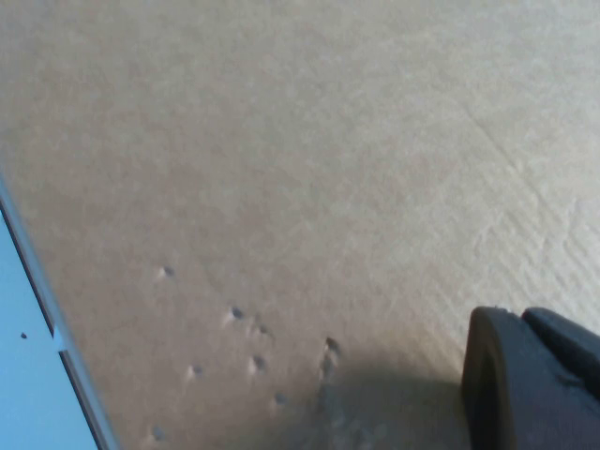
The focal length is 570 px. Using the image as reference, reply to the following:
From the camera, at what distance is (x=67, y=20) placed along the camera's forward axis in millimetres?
408

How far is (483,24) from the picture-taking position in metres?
0.433

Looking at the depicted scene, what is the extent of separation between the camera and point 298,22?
16.53 inches
